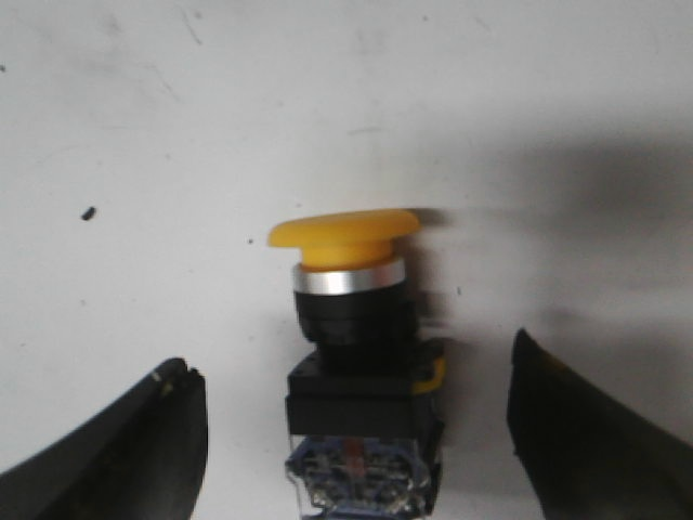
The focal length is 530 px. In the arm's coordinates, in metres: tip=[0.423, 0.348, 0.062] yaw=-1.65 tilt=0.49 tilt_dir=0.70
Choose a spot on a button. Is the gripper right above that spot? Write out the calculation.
Button: at (358, 358)
Going straight down, the gripper lands at: (374, 379)
Error right in the image: about -0.004 m
Error up in the image: about 0.005 m
Image right, in the arm's axes = (cos(yaw), sin(yaw)) = (cos(-1.65), sin(-1.65)) = (-0.079, -0.997)
Image up, in the arm's axes = (-sin(yaw), cos(yaw)) = (0.997, -0.079)
Move = error right * image right + error up * image up = -0.004 * (-0.079, -0.997) + 0.005 * (0.997, -0.079) = (0.005, 0.004) m
Goal = tip + move = (0.423, 0.348) + (0.005, 0.004) = (0.428, 0.352) m
Length of the move = sqrt(0.005^2 + 0.004^2) = 0.006 m
Lined up (within 0.02 m)? 0.006 < 0.02, so yes
